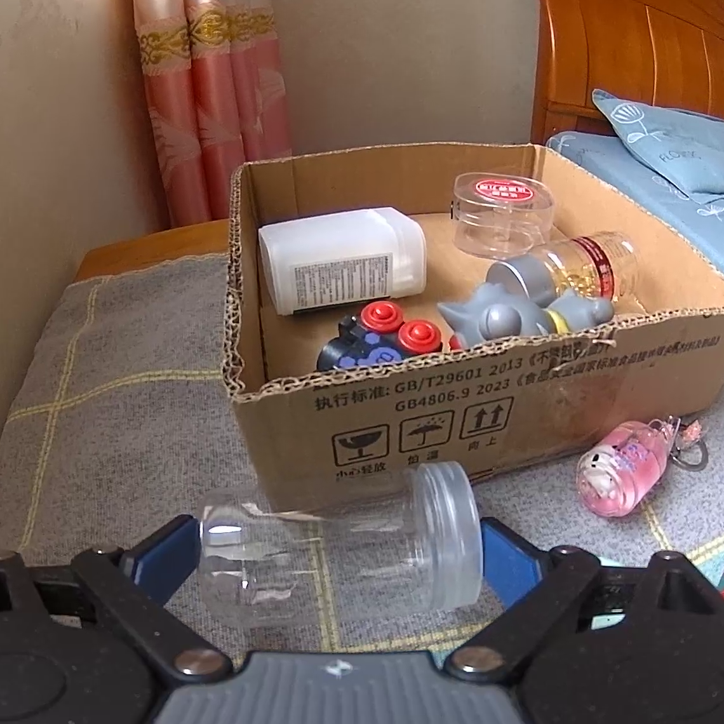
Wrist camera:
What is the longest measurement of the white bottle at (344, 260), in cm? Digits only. 8.6
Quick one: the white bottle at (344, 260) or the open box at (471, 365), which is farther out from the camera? white bottle
